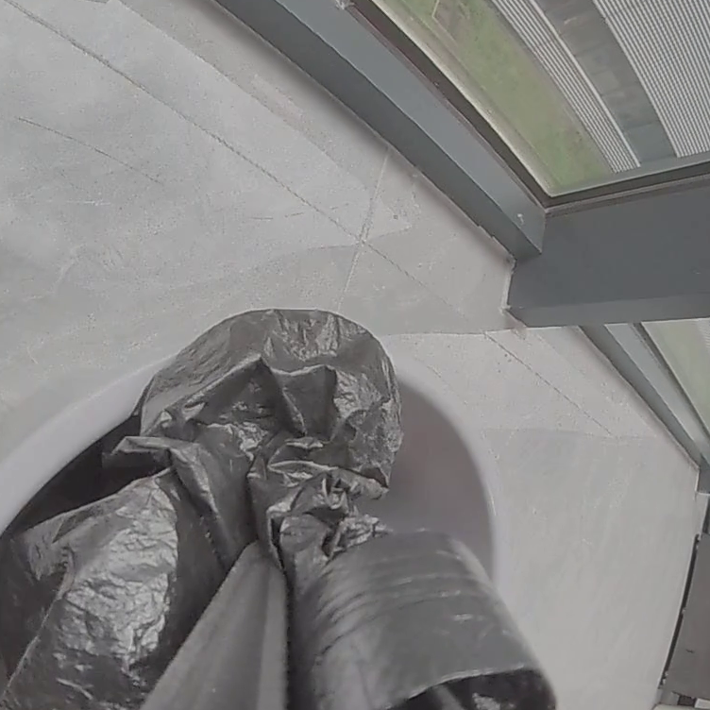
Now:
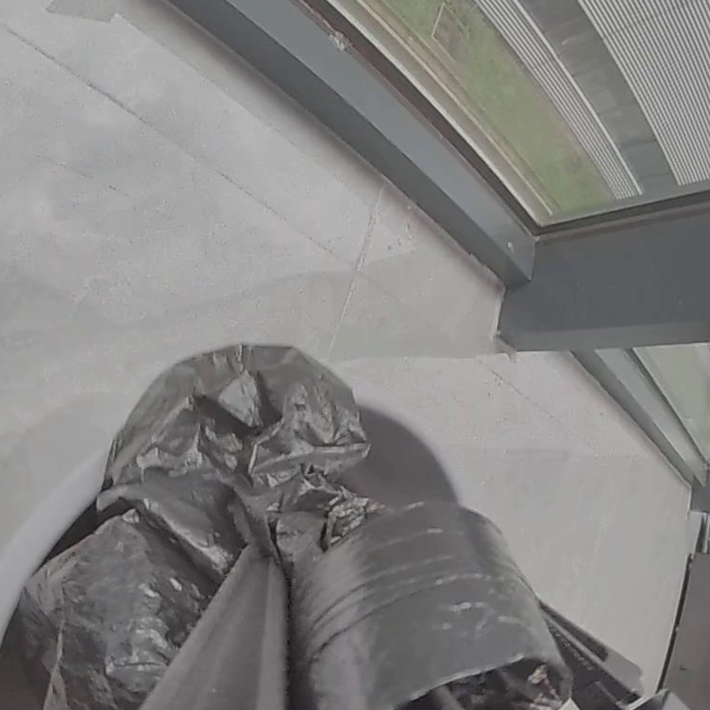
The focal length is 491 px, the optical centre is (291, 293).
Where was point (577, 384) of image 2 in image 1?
[586, 361]
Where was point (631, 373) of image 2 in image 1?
[640, 350]
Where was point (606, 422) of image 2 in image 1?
[616, 401]
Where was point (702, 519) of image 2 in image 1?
[709, 500]
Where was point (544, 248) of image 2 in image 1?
[553, 220]
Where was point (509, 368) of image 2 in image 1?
[518, 344]
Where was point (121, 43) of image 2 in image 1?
[108, 1]
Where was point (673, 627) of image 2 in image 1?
[680, 609]
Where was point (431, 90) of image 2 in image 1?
[436, 52]
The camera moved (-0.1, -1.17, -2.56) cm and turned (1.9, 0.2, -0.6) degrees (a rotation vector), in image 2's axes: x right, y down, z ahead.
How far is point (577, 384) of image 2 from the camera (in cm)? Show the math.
In image 1: (586, 361)
Lens distortion: too large to triangulate
Estimated depth ≈ 78.7 cm
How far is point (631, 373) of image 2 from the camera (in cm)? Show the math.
In image 1: (640, 350)
Lens distortion: too large to triangulate
Estimated depth ≈ 84.4 cm
